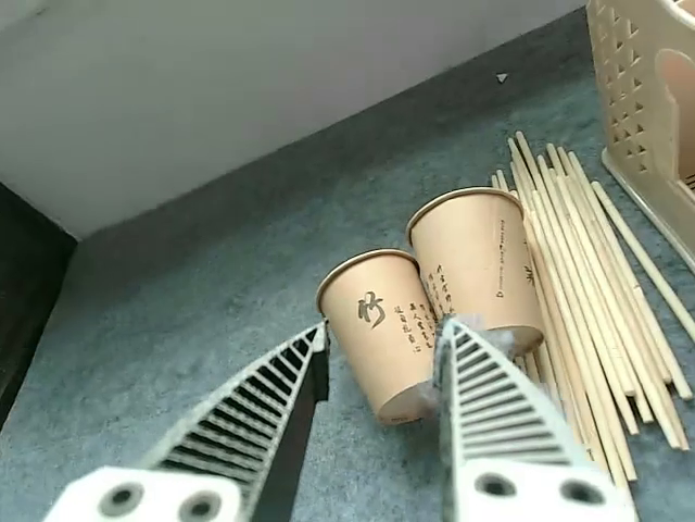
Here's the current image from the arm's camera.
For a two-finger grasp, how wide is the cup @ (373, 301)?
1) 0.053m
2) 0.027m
1
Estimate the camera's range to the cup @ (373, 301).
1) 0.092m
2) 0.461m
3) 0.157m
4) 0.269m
4
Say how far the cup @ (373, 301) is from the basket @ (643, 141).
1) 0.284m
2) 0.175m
2
